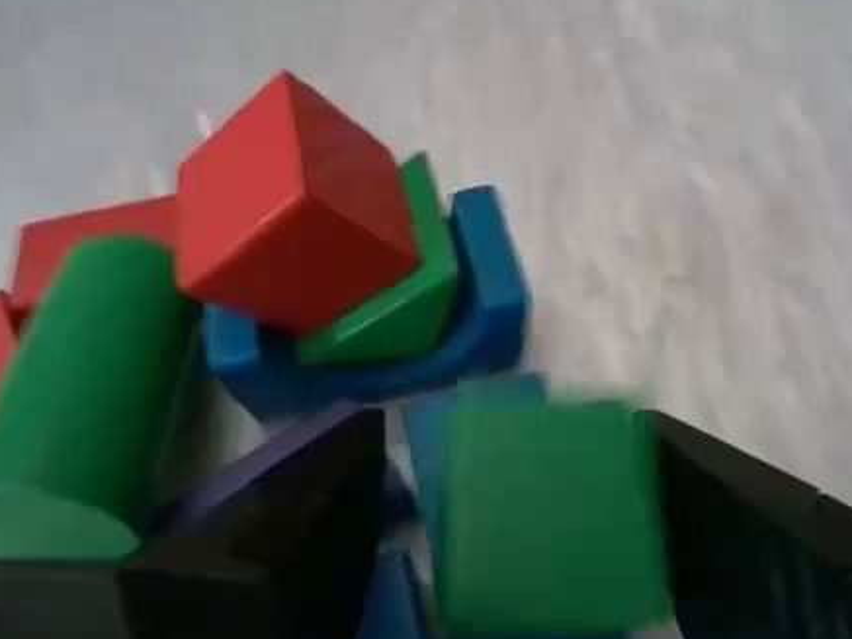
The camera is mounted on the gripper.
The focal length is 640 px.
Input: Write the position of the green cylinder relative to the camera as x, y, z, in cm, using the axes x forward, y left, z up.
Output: (9.2, 5.6, -2.4)
